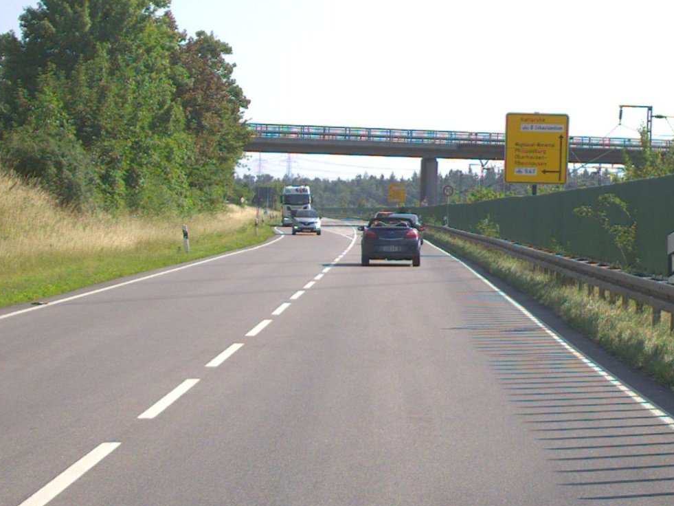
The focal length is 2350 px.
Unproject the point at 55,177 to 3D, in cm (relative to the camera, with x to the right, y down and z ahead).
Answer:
(-931, -247, 7822)

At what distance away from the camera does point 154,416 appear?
18.0m

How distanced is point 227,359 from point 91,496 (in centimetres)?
1238

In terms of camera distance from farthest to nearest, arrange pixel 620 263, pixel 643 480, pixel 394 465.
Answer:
pixel 620 263, pixel 394 465, pixel 643 480

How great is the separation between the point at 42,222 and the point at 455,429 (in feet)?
162

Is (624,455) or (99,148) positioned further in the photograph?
(99,148)

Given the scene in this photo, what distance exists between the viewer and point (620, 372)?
23.1 m

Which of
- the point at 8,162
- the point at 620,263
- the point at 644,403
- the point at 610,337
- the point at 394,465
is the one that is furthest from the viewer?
the point at 8,162

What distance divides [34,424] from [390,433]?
2778mm

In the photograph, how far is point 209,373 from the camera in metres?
22.8

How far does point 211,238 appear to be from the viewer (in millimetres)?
77306

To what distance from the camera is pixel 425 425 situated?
1729 cm

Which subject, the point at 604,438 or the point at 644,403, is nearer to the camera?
the point at 604,438

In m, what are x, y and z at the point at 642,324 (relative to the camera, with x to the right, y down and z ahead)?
(3.95, 0.93, 30.37)

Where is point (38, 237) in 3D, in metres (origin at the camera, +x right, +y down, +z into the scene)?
(-7.45, -0.38, 59.05)

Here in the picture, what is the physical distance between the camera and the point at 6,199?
206 feet

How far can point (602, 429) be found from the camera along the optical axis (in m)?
16.9

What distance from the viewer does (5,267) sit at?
47.1m

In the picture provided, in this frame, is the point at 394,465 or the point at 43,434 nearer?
the point at 394,465

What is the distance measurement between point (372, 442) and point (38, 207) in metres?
52.9

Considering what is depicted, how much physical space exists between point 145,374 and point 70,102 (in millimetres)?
58166

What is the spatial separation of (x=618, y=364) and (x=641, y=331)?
5382mm

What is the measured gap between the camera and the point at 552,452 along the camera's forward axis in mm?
15091
